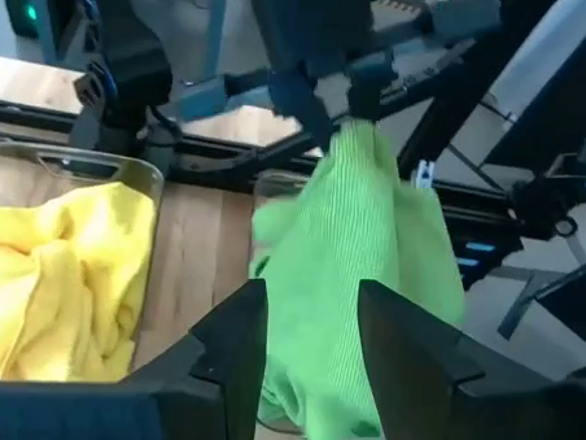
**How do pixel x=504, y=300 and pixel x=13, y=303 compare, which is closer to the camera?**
Pixel x=13, y=303

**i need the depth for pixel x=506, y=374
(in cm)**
6.2 centimetres

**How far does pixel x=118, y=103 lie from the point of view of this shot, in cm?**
42.7 centimetres

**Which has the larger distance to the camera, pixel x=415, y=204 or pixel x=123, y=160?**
Pixel x=123, y=160

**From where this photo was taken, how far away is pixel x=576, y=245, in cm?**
213.5 centimetres

